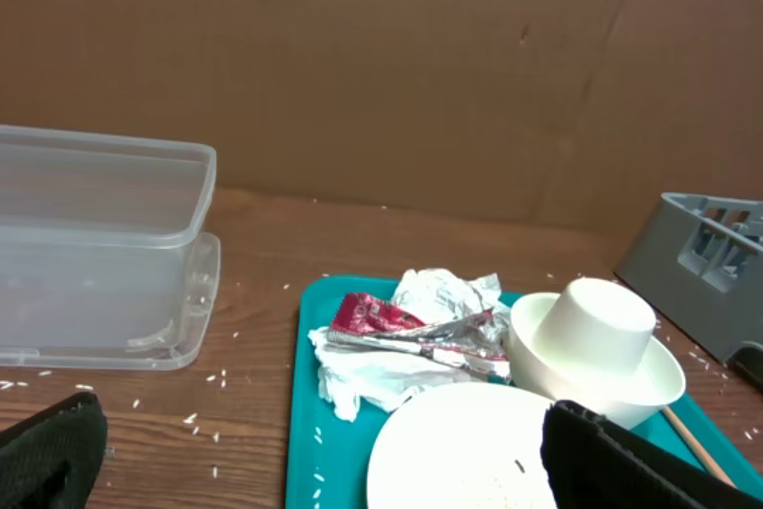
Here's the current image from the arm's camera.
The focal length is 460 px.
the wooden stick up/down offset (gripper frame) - down: 189 mm
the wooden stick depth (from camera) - 317 mm
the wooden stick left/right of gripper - right
